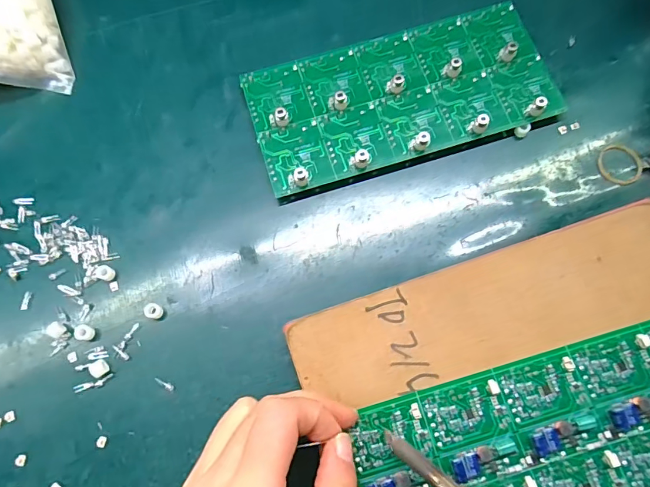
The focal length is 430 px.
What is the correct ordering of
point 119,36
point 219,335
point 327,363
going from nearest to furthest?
point 327,363, point 219,335, point 119,36

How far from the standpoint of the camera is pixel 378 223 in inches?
11.83

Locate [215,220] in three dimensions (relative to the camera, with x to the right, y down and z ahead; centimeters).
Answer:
(-7.8, -1.7, 31.0)

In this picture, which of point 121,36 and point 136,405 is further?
point 121,36

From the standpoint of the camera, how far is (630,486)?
21.4 centimetres

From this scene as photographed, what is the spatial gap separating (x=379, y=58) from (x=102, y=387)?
0.306 meters

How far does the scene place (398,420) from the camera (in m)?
0.231

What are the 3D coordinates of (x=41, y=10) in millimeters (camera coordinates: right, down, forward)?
(-225, -186, 351)

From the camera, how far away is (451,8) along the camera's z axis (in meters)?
0.368

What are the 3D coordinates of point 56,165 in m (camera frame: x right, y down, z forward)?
(-0.203, -0.059, 0.331)

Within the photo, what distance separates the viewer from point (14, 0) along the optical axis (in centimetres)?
34.2

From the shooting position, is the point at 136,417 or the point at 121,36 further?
the point at 121,36

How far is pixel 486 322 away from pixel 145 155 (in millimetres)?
272

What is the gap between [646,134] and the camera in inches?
12.36

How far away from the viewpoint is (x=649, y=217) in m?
0.273

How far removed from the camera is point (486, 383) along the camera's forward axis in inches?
9.18

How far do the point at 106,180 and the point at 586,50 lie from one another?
393 millimetres

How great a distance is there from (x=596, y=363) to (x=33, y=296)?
0.360 meters

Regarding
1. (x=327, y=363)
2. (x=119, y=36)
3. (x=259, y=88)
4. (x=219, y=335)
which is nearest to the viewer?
(x=327, y=363)

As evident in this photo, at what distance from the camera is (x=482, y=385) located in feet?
0.767

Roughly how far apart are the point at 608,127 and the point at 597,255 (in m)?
0.113

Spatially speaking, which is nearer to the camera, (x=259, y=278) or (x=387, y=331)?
(x=387, y=331)

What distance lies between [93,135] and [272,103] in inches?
5.55
